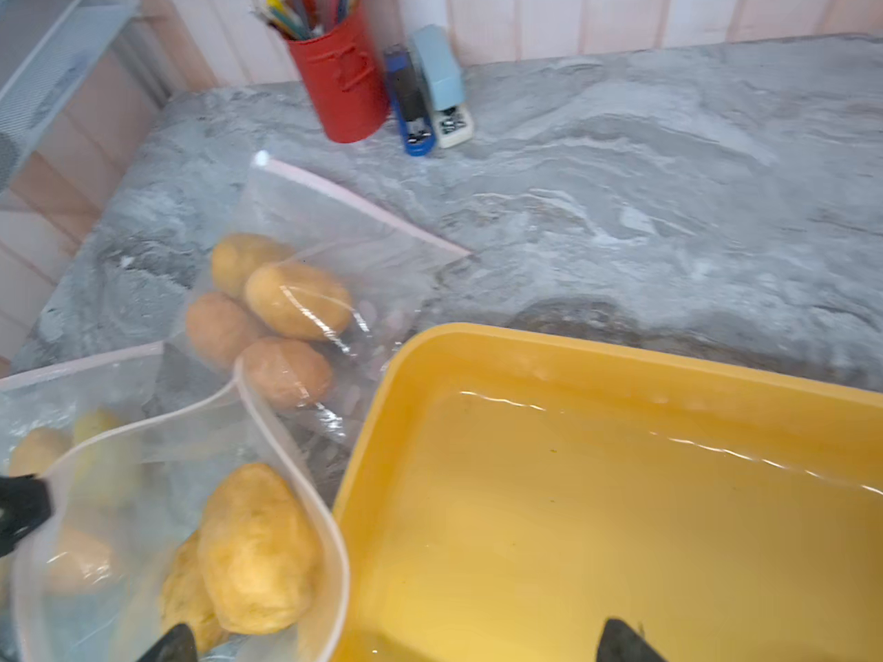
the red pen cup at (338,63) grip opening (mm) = 85
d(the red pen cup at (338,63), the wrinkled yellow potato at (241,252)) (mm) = 229
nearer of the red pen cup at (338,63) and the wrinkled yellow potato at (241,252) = wrinkled yellow potato
